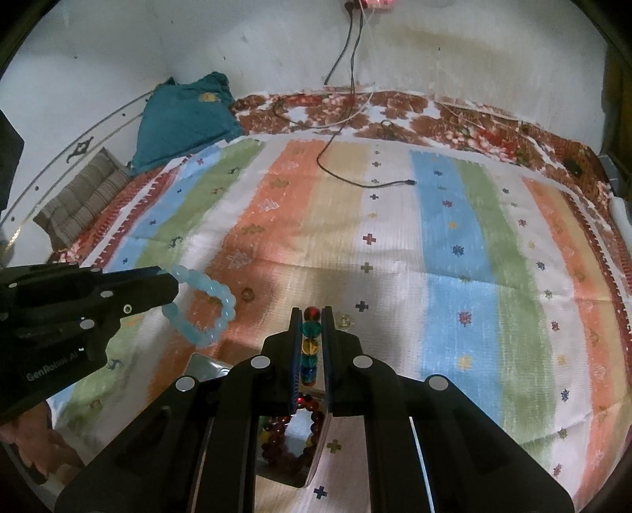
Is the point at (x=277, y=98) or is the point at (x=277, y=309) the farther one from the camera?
It would be the point at (x=277, y=98).

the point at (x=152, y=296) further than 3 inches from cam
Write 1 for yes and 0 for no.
1

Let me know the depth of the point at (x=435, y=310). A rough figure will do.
Its depth is about 11 inches.

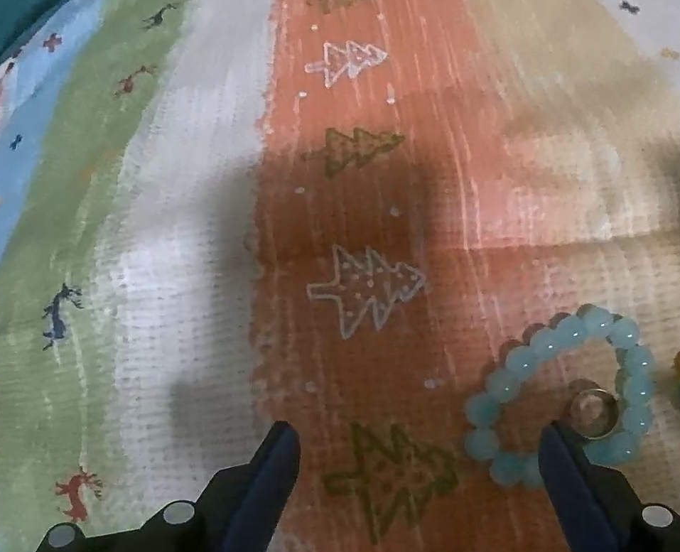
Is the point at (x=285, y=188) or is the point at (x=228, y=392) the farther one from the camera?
It would be the point at (x=285, y=188).

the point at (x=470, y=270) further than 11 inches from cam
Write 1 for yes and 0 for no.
0

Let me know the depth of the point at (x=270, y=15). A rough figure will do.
Its depth is about 9 inches.

